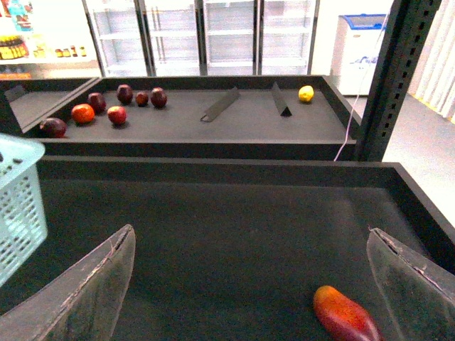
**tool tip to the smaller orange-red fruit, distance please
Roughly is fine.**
44 cm

